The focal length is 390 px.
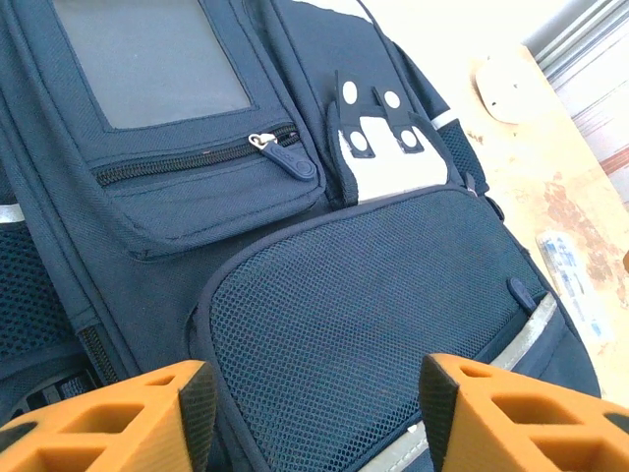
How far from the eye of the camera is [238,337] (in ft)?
0.496

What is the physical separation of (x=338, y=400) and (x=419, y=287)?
3.15 inches

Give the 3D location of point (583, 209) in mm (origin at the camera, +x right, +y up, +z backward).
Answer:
(388, 37, -543)

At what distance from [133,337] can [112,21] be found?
16.0cm

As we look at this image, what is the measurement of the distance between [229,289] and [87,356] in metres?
0.067

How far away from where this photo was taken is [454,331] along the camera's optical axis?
20.5 cm

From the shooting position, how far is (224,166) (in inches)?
7.41

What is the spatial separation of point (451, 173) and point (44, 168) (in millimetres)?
266

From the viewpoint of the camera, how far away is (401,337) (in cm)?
18.7

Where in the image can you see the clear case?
(571,280)

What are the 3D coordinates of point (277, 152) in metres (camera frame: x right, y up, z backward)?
(-0.018, 0.044, -0.202)

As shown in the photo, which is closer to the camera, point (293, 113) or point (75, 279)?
point (75, 279)

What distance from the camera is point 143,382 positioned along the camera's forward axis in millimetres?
78

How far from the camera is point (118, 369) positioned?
0.152 meters

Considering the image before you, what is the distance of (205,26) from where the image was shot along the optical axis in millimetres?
222

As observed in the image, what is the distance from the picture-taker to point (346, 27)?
28.2 centimetres

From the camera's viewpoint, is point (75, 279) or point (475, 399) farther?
point (75, 279)

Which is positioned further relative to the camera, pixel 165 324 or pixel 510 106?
pixel 510 106
